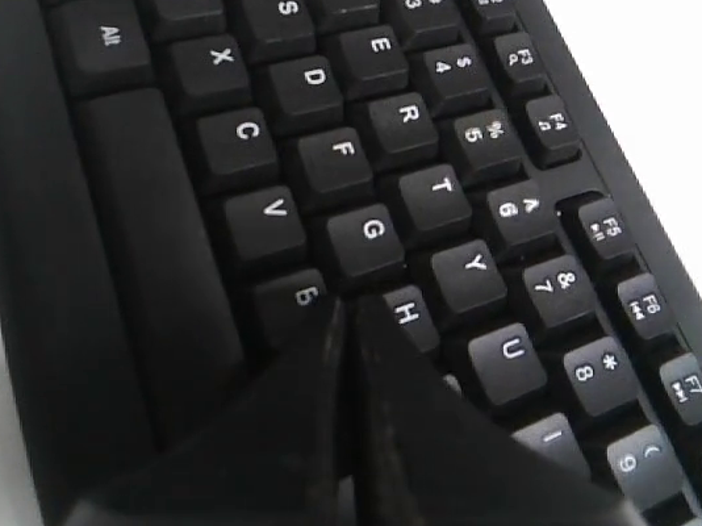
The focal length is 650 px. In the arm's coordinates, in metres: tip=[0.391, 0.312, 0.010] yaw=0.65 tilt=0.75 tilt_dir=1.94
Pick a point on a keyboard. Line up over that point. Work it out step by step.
Keyboard: pixel (245, 113)
Where the gripper would land: (339, 379)
Gap right in the image ≈ -0.022 m
Gap up in the image ≈ 0.056 m
Image right, in the arm's axes = (cos(yaw), sin(yaw)) = (cos(0.65), sin(0.65)) = (0.796, 0.605)
Image up, in the arm's axes = (-sin(yaw), cos(yaw)) = (-0.605, 0.796)
Move = gap right * image right + gap up * image up = -0.022 * (0.796, 0.605) + 0.056 * (-0.605, 0.796) = (-0.051, 0.031) m
New position = tip + move = (0.391, 0.312) + (-0.051, 0.031) = (0.340, 0.343) m
Length of the move = sqrt((-0.051)^2 + 0.031^2) = 0.060 m
Lined up to begin with (within 0.02 m)? 0.060 >= 0.02, so no
